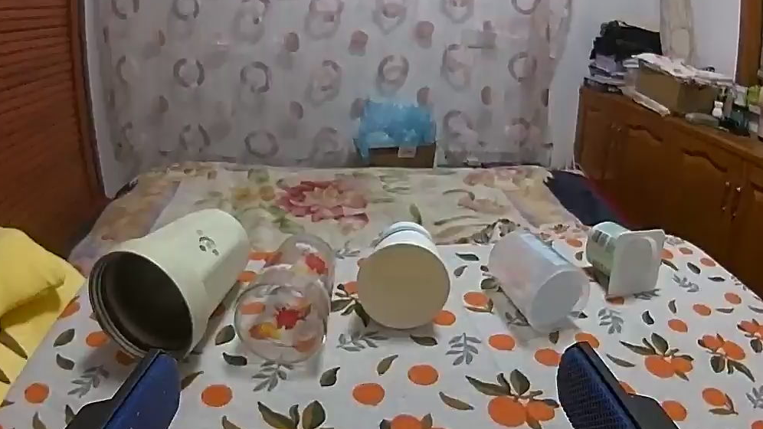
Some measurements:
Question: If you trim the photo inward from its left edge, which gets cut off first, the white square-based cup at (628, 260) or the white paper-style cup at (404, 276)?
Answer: the white paper-style cup

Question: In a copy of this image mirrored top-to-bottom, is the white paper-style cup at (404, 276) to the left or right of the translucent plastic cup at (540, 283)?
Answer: left

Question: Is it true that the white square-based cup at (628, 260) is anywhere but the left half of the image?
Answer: yes

